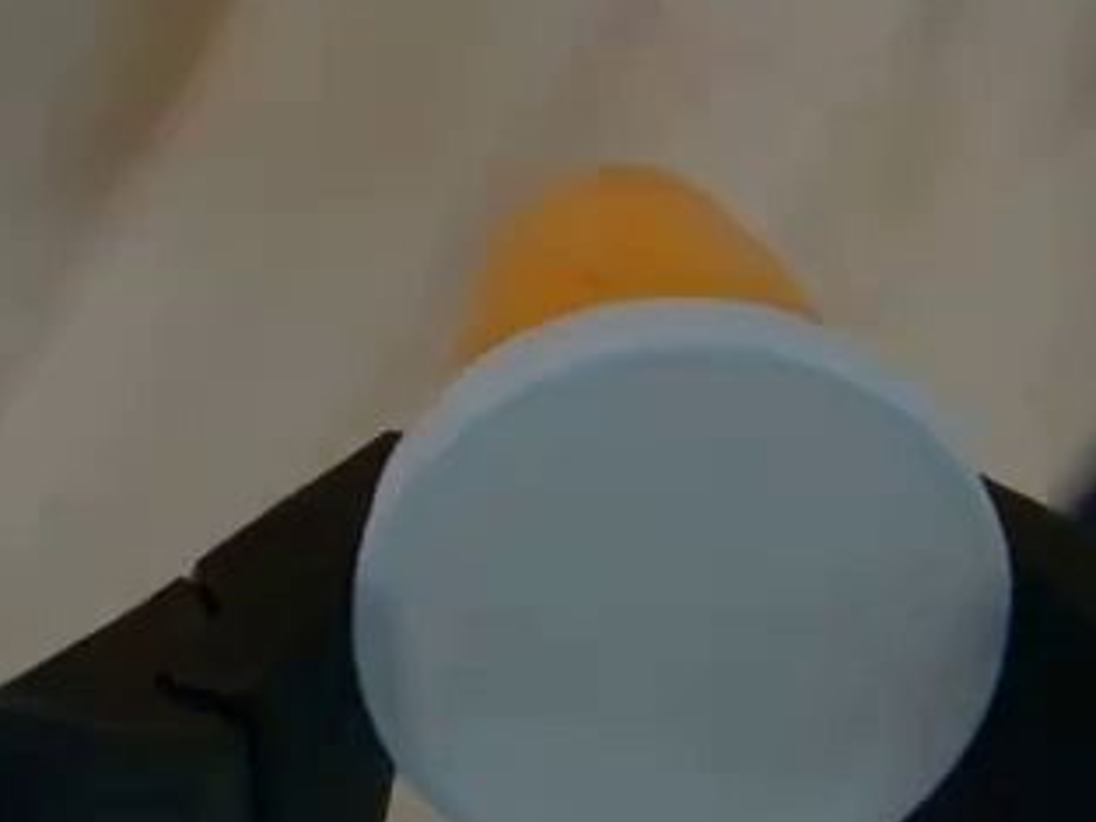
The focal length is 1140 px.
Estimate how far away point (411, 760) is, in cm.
7.6
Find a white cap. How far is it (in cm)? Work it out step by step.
Location: (688, 557)
Endpoints: (355, 596), (1006, 596)
Span in pixels = 1006 - 355 = 651 px
Physical span ≈ 4.3 cm
Distance = focal length × physical span / span in pixels = 1140 × 4.3 / 651 = 7.5 cm
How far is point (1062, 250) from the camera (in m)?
0.216
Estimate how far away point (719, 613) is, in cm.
7.4
